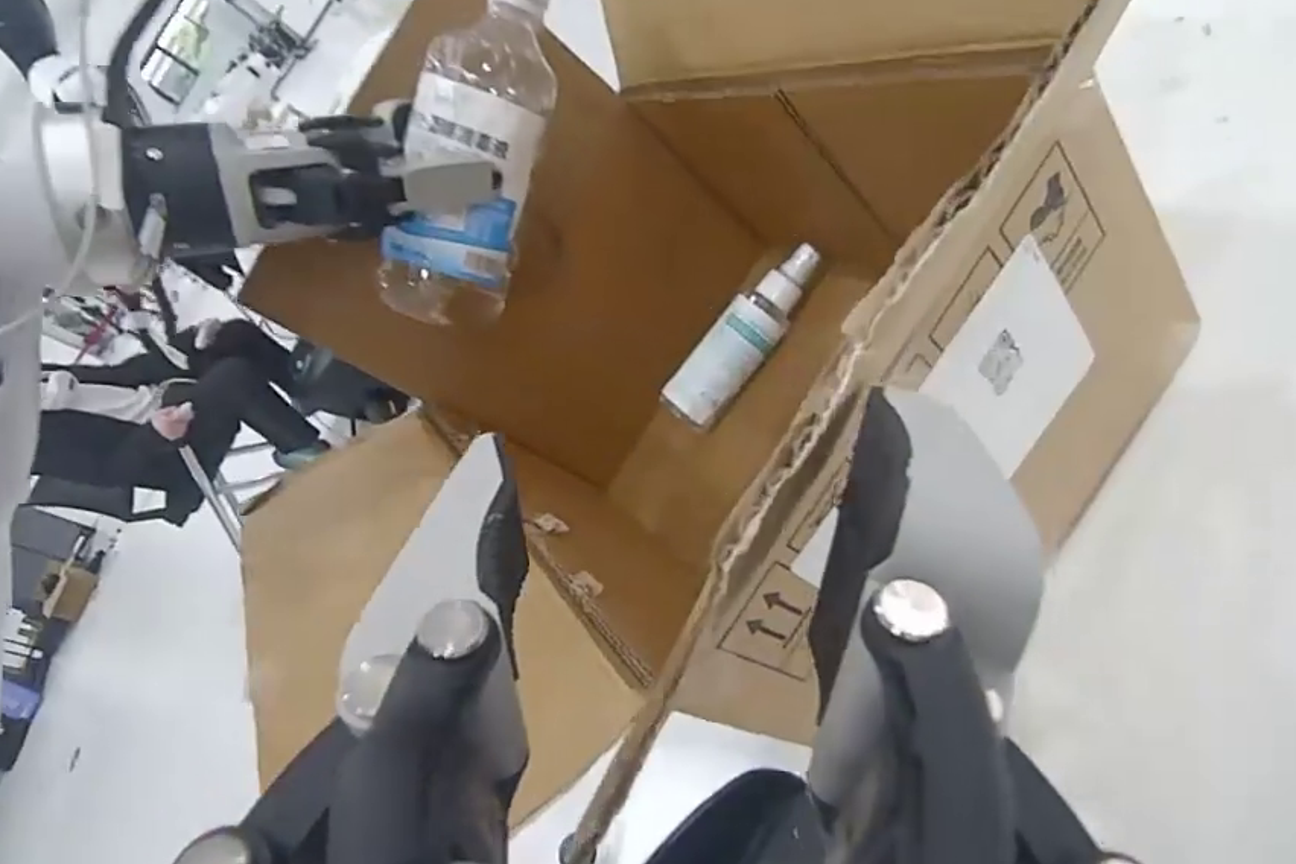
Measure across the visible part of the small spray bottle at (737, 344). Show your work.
Real size ≈ 13.7 cm
Opposite edges: (679, 417), (814, 248)
Size in pixels = √((814 - 679)² + (417 - 248)²) = 216 px
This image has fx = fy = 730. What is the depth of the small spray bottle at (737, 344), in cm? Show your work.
Distance = focal length · real size / size in pixels = 730 · 13.7 / 216 = 46.3 cm
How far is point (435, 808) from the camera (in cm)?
6.9
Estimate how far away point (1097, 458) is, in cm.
29.0
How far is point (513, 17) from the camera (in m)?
0.346
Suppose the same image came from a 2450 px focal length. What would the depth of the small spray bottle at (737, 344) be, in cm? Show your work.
Distance = focal length · real size / size in pixels = 2450 · 13.7 / 216 = 155.4 cm
